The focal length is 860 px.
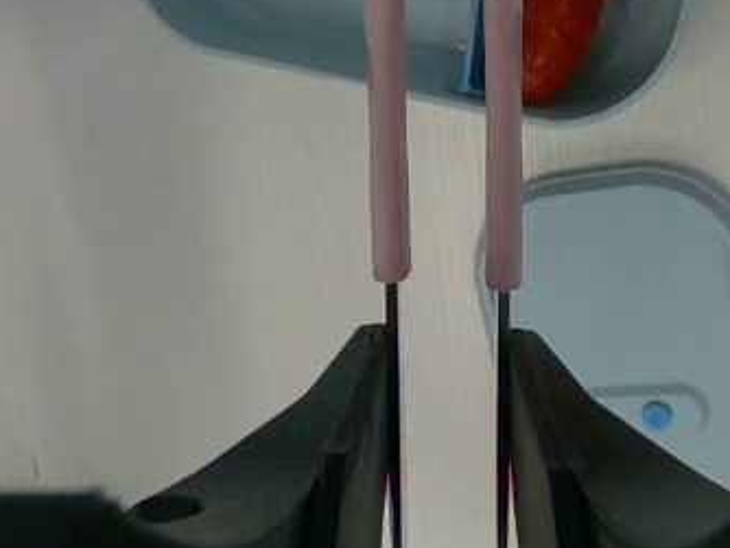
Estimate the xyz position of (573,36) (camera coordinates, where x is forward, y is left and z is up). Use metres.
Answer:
(0.250, -0.063, 0.072)

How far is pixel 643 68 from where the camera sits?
25.0 centimetres

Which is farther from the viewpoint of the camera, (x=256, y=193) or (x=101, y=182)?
(x=101, y=182)

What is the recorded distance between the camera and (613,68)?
26.6 centimetres

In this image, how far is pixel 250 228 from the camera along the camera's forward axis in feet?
1.196

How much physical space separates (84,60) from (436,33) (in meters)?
0.159

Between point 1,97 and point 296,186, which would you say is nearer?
point 296,186

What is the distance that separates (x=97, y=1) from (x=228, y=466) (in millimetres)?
309

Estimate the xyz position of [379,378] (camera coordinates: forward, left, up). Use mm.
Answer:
(123, -2, -15)

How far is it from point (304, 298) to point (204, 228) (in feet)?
0.174

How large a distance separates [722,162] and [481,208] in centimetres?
8.8

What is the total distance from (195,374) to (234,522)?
0.344 meters

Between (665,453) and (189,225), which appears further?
(189,225)

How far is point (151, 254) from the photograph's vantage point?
1.287 feet

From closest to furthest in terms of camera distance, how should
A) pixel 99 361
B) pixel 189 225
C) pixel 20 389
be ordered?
1. pixel 189 225
2. pixel 99 361
3. pixel 20 389

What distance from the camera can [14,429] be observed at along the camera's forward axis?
1.562 feet

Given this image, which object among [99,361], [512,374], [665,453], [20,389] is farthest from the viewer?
[20,389]

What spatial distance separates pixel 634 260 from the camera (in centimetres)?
29.4

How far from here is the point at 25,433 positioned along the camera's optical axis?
473 mm

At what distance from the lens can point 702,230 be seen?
279mm

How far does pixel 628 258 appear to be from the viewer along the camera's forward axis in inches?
11.59

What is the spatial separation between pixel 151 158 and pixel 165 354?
0.311 ft

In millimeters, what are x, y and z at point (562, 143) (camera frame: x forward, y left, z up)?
(295, -70, 46)
